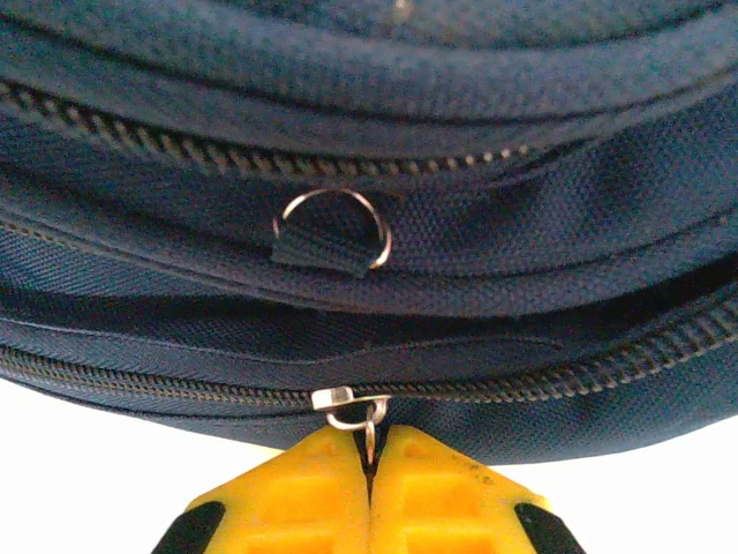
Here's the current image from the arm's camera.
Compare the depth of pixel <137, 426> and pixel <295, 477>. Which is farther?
It would be pixel <137, 426>.
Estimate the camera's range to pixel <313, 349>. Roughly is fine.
About 4 inches from the camera.
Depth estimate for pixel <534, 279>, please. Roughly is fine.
Maybe 3 inches.
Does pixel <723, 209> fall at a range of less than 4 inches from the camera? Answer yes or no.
Yes.
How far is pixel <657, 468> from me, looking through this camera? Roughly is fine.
Around 5 inches.
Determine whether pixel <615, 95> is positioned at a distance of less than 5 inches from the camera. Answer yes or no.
Yes.
